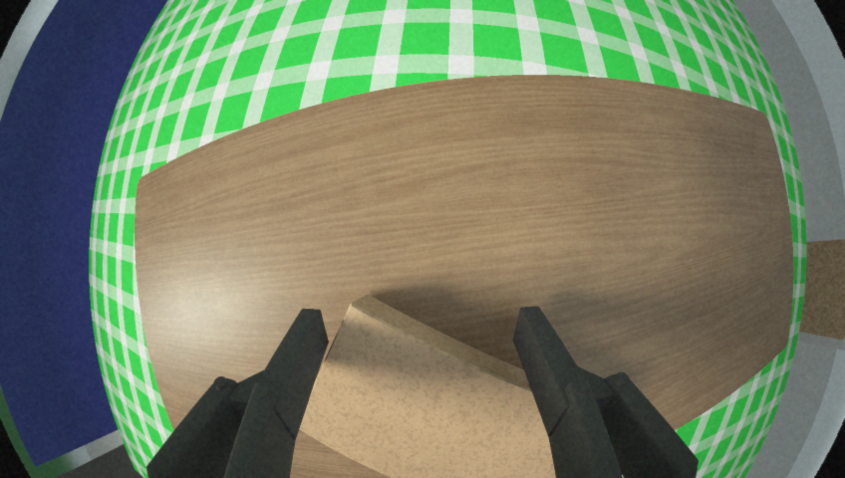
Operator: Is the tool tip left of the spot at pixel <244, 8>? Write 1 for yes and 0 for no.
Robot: 0
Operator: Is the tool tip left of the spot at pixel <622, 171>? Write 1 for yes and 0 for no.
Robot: 1
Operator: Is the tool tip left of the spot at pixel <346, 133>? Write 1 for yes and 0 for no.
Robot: 0
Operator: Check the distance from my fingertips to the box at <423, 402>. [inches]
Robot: I estimate 1.2 in.
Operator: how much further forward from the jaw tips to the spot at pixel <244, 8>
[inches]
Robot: About 5.1 in along the axis.
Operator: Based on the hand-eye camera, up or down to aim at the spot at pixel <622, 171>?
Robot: Move up in the image.
